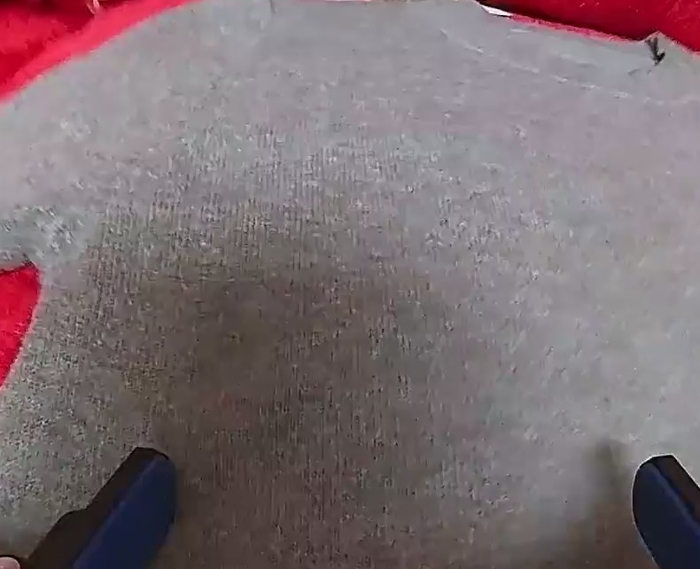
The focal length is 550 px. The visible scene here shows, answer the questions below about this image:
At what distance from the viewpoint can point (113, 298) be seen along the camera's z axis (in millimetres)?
118

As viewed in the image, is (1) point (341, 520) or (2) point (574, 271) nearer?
(1) point (341, 520)

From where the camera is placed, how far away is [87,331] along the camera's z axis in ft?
0.372

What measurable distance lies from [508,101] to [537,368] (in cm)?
9.6

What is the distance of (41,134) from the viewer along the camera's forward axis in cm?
13.1

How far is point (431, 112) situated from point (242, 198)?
66mm

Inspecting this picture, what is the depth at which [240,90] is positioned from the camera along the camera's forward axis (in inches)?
6.05

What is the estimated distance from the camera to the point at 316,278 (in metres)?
0.128

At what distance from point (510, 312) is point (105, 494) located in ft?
0.329

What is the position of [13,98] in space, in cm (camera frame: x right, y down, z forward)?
(-11.2, -6.1, 14.8)

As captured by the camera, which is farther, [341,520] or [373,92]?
[373,92]

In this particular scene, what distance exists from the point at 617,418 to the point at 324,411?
71 mm

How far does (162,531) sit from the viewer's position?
0.093 metres

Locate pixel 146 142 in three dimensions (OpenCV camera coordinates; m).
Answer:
(-0.055, -0.038, 0.137)

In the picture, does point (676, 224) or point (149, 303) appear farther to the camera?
point (676, 224)

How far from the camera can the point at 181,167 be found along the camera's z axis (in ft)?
0.446

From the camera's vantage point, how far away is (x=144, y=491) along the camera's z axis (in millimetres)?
90

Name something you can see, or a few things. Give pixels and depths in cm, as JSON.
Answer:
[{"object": "grey garment", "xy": [398, 271], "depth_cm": 13.2}]
